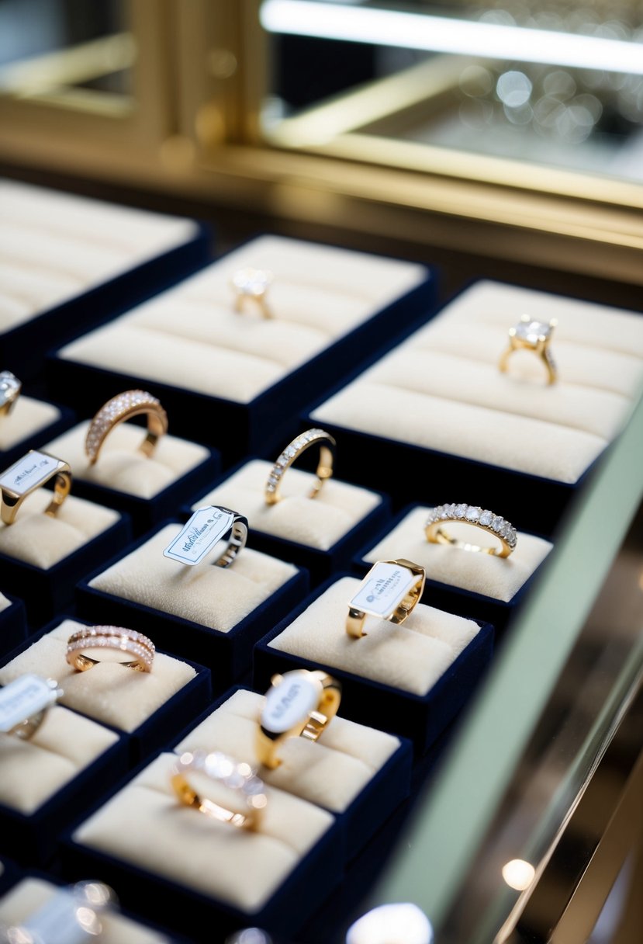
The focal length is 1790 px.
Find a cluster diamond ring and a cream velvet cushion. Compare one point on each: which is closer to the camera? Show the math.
Cluster diamond ring: at (226, 779), depth ≈ 32.9 cm
Cream velvet cushion: at (247, 338), depth ≈ 49.9 cm
Compare the depths: 32.9 < 49.9
Answer: cluster diamond ring
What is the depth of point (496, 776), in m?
0.260
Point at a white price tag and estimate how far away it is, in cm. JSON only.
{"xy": [200, 534], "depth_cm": 40.1}
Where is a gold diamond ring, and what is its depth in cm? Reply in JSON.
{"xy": [123, 414], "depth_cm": 44.3}
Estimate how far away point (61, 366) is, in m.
0.491
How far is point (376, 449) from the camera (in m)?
0.455
